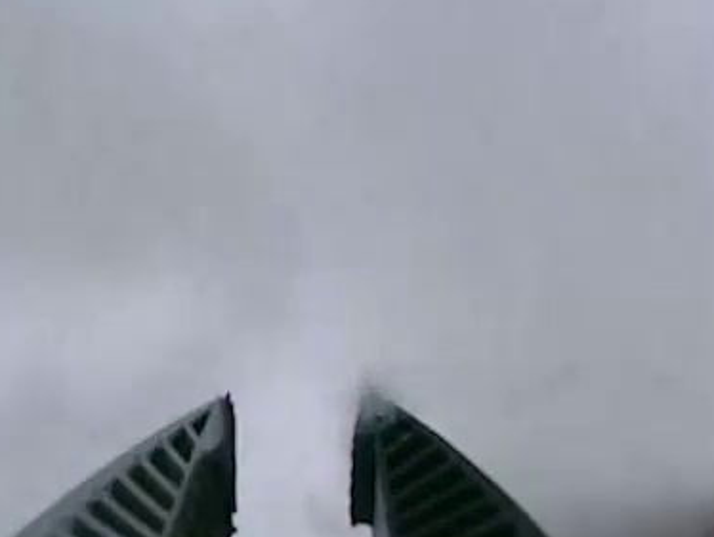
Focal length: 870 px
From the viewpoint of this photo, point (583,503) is 15.4 centimetres away.
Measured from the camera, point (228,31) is 13.2 centimetres away.
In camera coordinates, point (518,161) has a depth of 14.1 centimetres.
